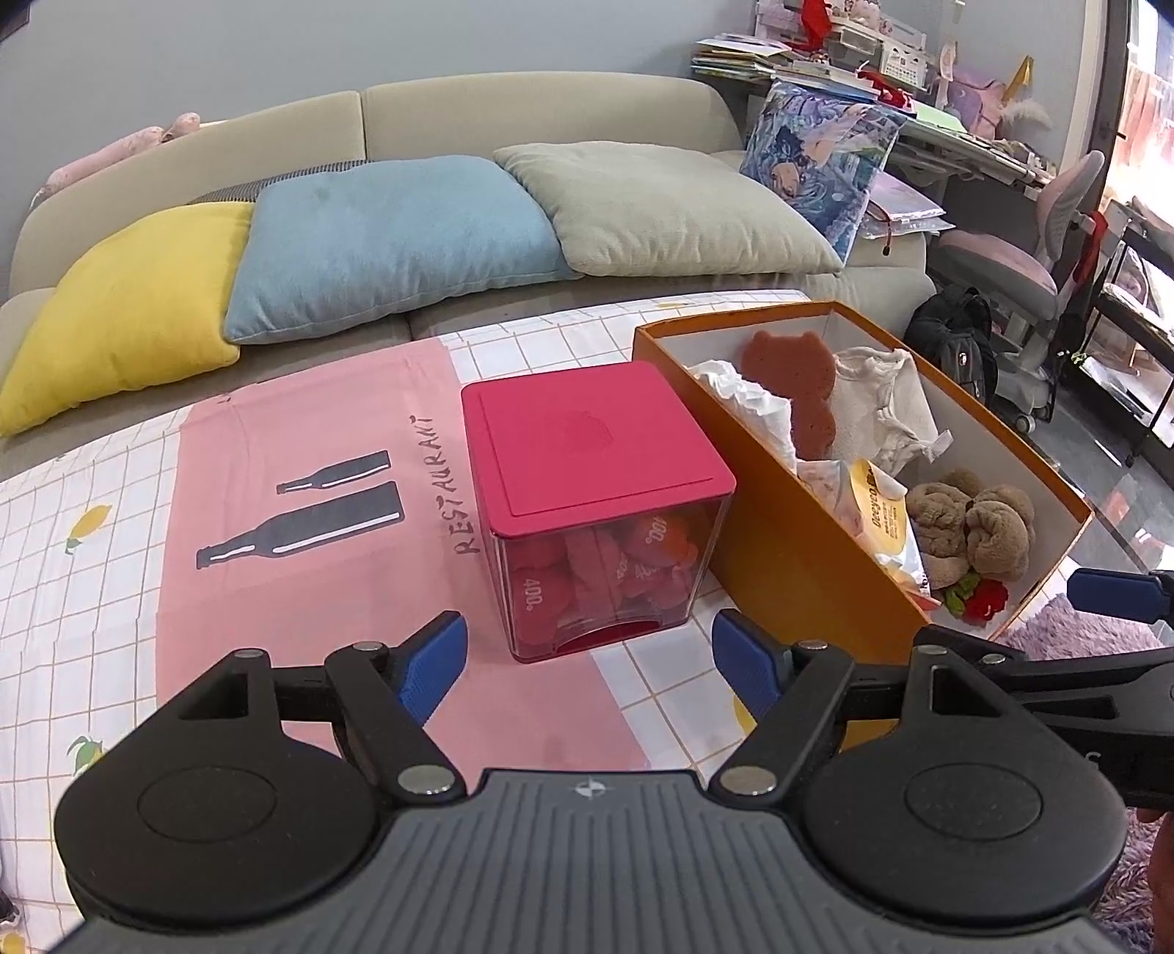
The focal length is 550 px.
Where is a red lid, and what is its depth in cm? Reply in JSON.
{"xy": [585, 445], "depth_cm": 26.9}
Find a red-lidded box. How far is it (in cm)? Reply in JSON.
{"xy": [605, 492], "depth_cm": 24.8}
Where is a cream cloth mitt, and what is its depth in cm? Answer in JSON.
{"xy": [882, 415], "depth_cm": 36.3}
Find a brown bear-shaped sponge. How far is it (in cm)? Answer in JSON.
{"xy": [792, 365], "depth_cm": 39.0}
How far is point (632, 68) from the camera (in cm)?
122.4
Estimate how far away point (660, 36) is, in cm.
116.8
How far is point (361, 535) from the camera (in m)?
0.37
